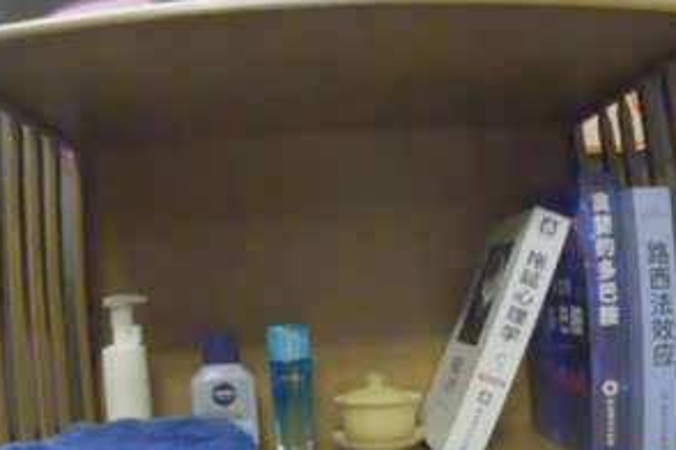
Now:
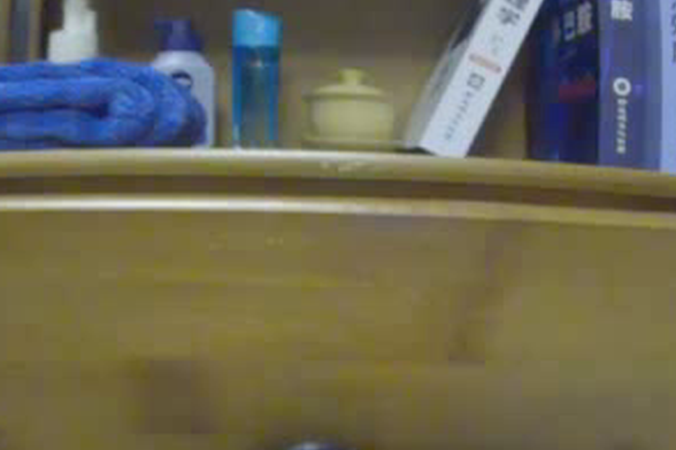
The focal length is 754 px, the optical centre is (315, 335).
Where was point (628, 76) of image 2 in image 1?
[616, 378]
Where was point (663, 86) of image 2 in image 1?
[646, 386]
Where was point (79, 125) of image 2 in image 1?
out of view
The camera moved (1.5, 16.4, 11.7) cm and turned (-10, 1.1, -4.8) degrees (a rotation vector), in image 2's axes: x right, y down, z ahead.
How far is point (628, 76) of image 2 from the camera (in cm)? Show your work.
In image 1: (616, 378)
Lens distortion: too large to triangulate
Estimated depth ≈ 47.2 cm
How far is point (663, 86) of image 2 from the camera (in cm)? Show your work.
In image 1: (646, 386)
Lens distortion: too large to triangulate
Estimated depth ≈ 44.9 cm
